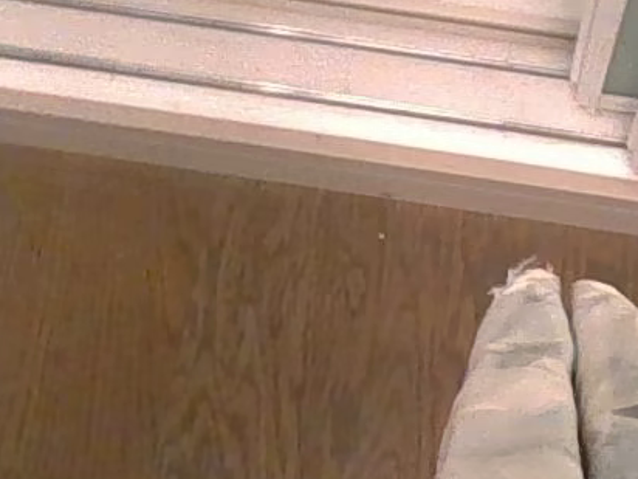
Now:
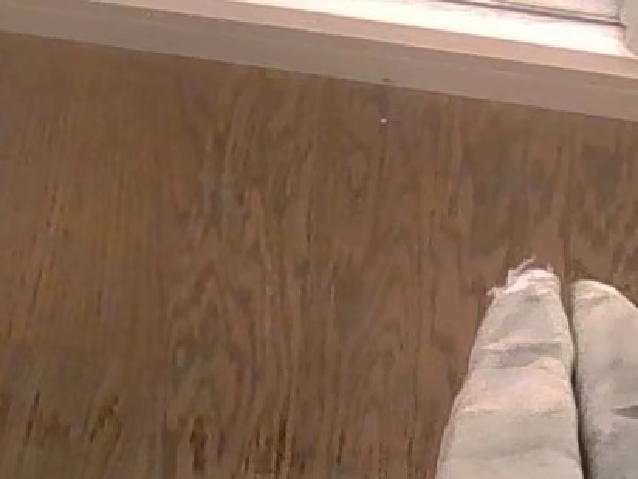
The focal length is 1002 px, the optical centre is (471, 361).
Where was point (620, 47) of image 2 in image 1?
[627, 170]
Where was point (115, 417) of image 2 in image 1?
out of view
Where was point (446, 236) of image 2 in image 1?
[447, 358]
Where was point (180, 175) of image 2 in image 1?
[173, 294]
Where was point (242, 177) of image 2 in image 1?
[236, 296]
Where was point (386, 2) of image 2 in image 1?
[385, 123]
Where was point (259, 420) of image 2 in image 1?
out of view
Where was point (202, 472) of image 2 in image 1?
out of view
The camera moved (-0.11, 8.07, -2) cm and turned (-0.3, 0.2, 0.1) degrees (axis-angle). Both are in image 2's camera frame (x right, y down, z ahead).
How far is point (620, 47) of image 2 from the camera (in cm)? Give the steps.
Match in image 1: (627, 170)
Lens distortion: small
Corrected for the turn = (627, 170) rotated by (0.3, -0.2, -0.1) degrees = (623, 164)
Parallax in y = 164 - 47 = 117 px
Pixels from centre = 164 - 361 = -197 px
Depth = (focal length · move down - pixels from centre · move ahead) / parallax = (1002 · 8.07 - (-197) · (-2)) / 117 = (8086.14 - 394) / 117 = 7692.14 / 117 = 65.7 cm
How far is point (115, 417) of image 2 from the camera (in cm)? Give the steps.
Match in image 1: out of view, so can't triangulate
Depth by eye ≈ 65.3 cm
